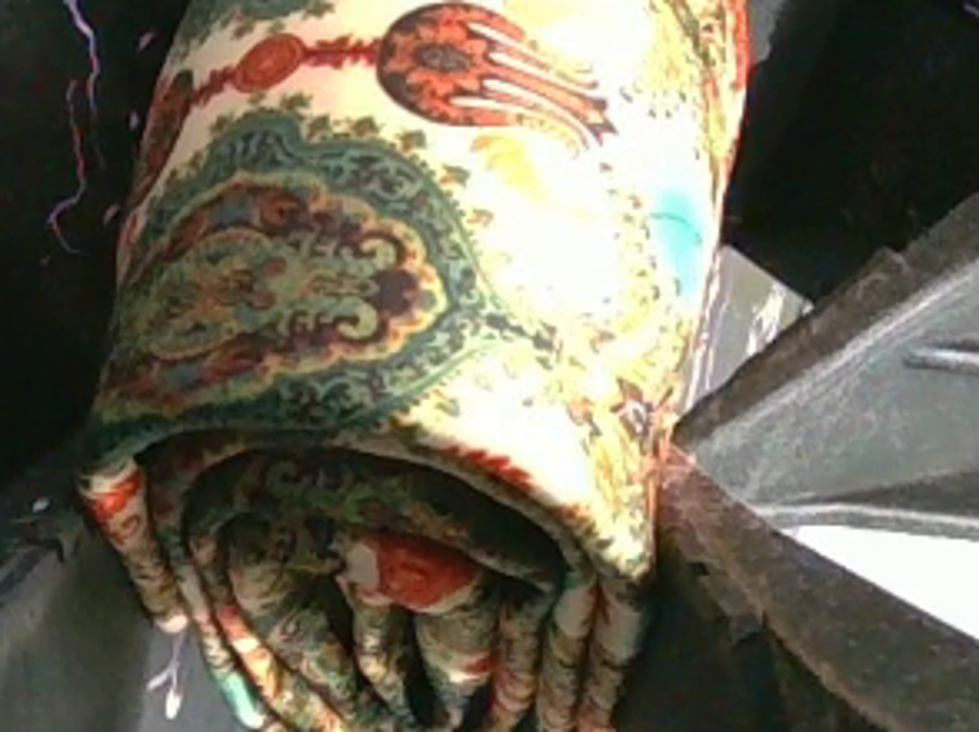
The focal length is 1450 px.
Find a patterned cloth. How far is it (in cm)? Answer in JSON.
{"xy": [421, 227], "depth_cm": 10.3}
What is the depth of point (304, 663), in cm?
13.5
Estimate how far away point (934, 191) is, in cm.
21.3
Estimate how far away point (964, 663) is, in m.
0.083
